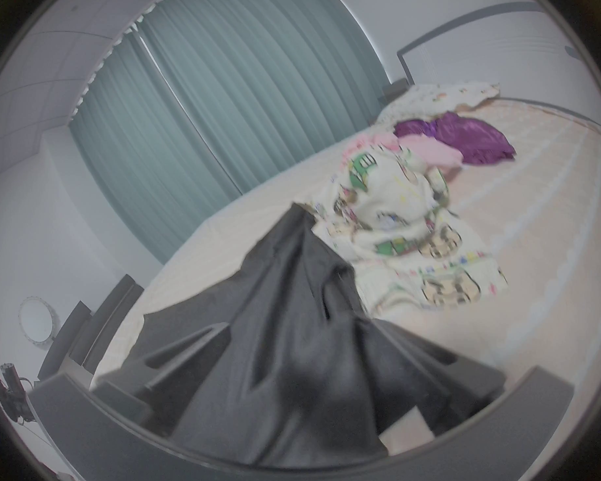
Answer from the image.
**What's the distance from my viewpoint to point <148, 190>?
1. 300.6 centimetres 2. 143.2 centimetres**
2

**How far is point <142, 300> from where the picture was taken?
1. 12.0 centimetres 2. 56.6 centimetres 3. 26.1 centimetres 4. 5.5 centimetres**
2

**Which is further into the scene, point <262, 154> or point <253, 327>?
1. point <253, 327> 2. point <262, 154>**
2

